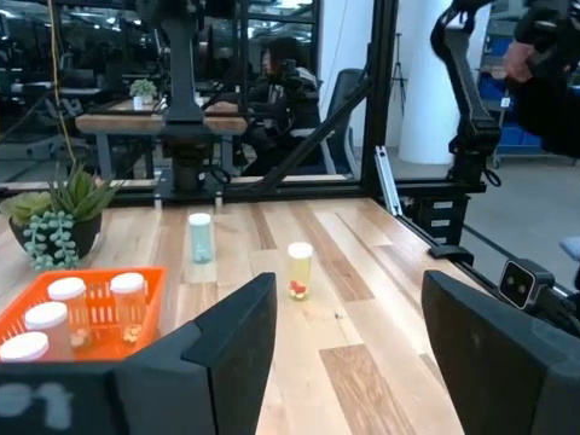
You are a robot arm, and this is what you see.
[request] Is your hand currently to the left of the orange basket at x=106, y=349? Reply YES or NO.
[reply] NO.
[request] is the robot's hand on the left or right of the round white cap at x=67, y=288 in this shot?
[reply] Right.
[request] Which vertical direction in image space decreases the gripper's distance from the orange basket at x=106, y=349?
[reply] Down.
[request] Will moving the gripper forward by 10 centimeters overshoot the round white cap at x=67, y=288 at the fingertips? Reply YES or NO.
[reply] NO.
